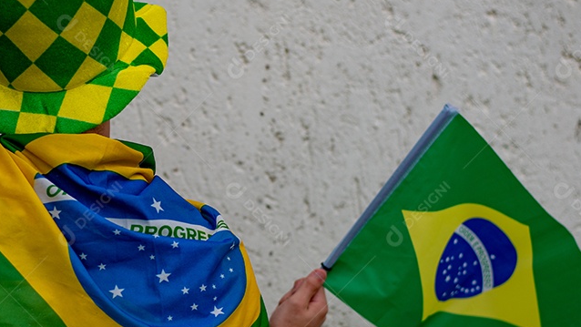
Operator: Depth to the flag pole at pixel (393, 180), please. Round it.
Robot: The depth is 143 cm.
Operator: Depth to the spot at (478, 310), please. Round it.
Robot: The depth is 145 cm.
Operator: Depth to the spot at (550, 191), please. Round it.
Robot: The depth is 181 cm.
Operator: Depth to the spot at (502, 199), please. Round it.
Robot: The depth is 143 cm.
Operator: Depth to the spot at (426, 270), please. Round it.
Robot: The depth is 145 cm.
